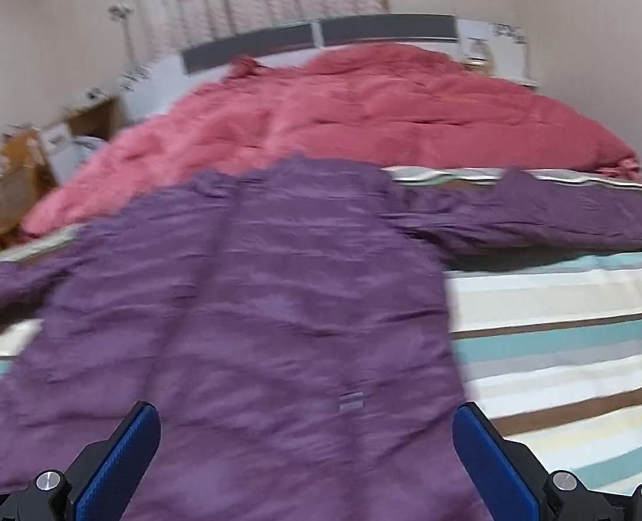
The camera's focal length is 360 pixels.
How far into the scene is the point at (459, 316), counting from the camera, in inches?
10 in
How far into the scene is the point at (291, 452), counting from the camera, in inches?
6 in
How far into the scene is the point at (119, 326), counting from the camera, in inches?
10 in
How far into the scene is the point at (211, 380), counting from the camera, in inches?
8 in
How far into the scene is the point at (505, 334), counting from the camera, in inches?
9 in
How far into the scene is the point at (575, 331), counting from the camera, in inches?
9 in
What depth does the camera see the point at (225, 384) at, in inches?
8 in
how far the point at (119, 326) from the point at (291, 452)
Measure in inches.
7 in
